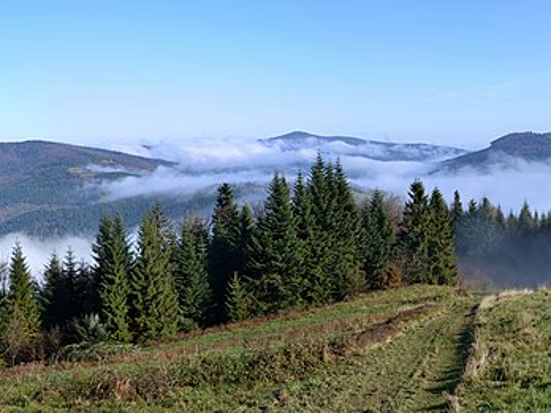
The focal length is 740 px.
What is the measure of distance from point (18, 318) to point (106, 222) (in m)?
10.2

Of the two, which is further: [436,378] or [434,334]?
[434,334]

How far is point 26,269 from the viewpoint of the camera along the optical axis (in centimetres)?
5920

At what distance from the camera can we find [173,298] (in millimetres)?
57297

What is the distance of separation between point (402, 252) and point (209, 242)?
19.9 metres

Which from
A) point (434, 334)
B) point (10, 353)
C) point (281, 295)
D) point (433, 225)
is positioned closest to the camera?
point (434, 334)

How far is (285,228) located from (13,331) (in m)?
22.8

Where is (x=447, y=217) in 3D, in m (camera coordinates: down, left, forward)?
(1.09, -16.44, 79.45)

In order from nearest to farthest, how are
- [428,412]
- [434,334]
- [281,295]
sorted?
1. [428,412]
2. [434,334]
3. [281,295]

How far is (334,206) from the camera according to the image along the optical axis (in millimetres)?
68414

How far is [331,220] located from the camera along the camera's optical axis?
220 feet

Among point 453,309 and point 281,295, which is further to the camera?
point 281,295

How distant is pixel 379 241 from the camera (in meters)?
76.0

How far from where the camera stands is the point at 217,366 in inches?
838

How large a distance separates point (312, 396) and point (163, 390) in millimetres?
3956

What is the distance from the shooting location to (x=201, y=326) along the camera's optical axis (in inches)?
2443

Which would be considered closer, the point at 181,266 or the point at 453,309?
the point at 453,309

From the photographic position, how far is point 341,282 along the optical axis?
65964 millimetres

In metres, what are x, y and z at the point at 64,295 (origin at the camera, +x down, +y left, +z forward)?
(7.89, 18.69, 63.61)

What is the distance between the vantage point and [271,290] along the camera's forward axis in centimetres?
6064

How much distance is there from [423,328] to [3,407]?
666 inches

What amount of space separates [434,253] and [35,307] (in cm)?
3978

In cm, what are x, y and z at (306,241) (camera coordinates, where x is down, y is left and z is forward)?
(285, -221, 6282)
